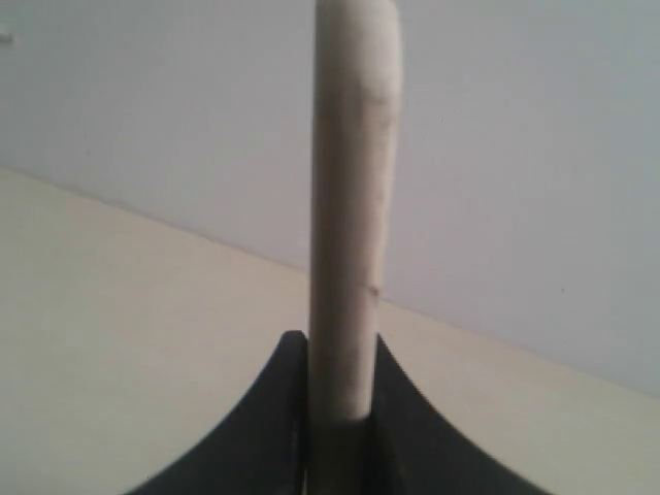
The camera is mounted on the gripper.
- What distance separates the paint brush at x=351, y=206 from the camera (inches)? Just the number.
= 2.9
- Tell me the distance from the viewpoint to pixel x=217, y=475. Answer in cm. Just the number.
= 6.5
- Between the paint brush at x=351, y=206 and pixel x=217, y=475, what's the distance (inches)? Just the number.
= 1.6
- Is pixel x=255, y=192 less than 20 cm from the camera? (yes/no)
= No
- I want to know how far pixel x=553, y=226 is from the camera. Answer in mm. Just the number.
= 453
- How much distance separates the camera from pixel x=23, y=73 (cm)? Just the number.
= 43.3
